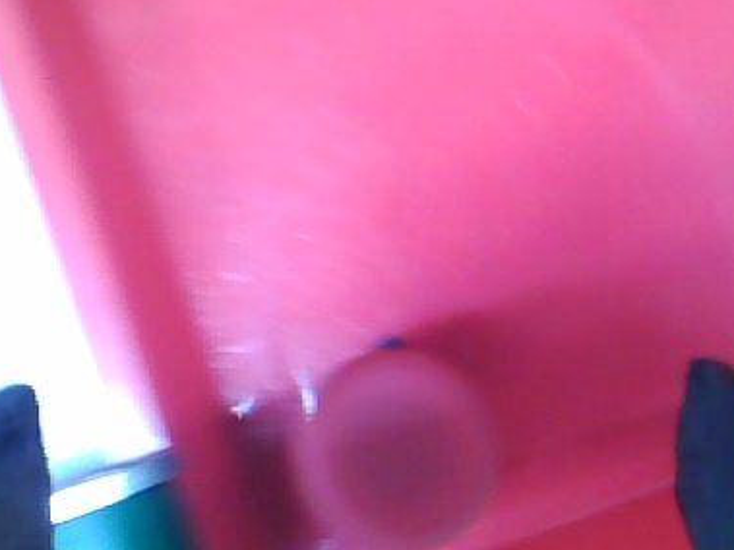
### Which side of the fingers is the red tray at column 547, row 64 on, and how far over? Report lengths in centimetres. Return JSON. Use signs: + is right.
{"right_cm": 5}

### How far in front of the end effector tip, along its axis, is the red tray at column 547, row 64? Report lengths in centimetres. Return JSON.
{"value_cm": 18}

